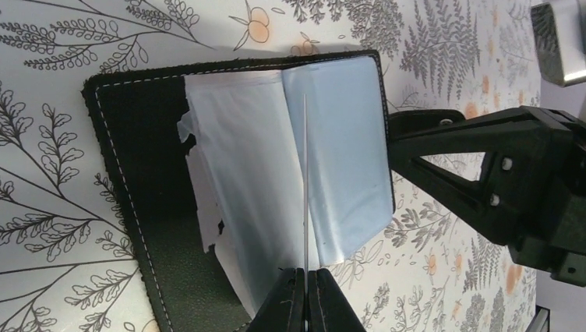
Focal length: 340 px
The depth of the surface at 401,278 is 238 mm.
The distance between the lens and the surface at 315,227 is 158 mm.
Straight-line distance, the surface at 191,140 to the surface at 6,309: 70 mm.
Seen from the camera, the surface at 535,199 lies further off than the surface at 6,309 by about 74 mm.
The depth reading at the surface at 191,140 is 124 mm.
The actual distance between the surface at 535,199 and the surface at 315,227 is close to 113 mm.
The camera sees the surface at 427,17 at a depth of 249 mm.
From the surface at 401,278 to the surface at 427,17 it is 193 mm.
